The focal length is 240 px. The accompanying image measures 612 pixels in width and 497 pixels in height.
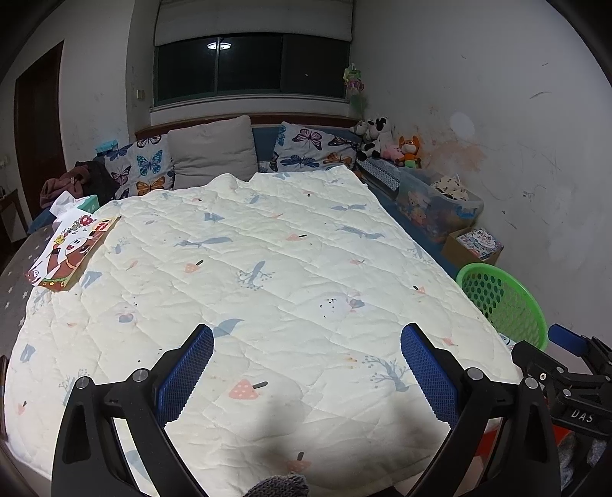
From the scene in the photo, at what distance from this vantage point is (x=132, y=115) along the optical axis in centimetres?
128.3

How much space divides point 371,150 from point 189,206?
145.2 cm

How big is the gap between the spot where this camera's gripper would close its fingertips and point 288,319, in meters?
0.147

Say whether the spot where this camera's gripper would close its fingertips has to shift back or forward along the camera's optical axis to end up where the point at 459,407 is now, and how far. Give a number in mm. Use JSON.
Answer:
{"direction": "back", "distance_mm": 79}

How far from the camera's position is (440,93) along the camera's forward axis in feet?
3.216

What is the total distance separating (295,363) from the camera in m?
0.226

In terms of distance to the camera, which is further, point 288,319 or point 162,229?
point 162,229

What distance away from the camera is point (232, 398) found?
188 mm

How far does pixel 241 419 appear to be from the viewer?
17.3cm

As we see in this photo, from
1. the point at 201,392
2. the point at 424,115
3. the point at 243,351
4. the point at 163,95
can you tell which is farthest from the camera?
the point at 163,95

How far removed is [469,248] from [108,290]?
1209 mm

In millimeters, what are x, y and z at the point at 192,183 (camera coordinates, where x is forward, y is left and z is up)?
(1394, 752, 512)

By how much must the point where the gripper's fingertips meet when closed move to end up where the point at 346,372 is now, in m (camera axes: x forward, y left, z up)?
(0.088, -0.042, -0.080)

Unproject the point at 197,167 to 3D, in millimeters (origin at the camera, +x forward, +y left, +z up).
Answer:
(1373, 718, 621)

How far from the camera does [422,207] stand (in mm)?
1038

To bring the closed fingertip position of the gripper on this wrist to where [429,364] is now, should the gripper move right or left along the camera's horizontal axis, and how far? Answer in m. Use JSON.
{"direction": "right", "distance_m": 0.048}

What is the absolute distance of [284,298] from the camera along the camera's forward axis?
296 mm

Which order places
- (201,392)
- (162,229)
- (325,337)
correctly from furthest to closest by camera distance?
(162,229) > (325,337) > (201,392)

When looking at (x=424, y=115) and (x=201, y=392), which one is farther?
(x=424, y=115)

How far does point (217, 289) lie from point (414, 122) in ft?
5.372

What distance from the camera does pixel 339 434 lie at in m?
0.167

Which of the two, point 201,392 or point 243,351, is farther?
point 243,351

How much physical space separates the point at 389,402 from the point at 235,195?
51.7 cm

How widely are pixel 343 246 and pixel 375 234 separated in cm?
8.1

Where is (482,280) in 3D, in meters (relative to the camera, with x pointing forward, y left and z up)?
(0.453, -0.428, -0.048)

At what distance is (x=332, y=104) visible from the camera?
206.6cm

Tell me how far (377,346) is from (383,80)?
207.6 cm
